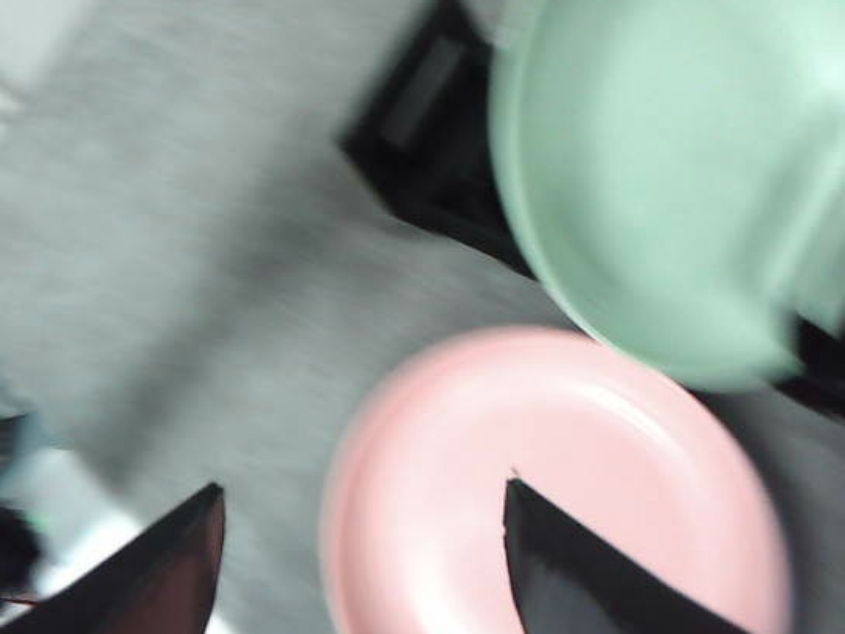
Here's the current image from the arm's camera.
How far ahead, along the approach direction, is the pink plate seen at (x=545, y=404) from the gripper fingers, in millimeters? Roughly is fine. Answer in JSON.
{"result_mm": 219}

How far should you strafe to line up with the pink plate, in millimeters? Roughly is fine. Answer in JSON. Positive means right.
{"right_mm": 95}

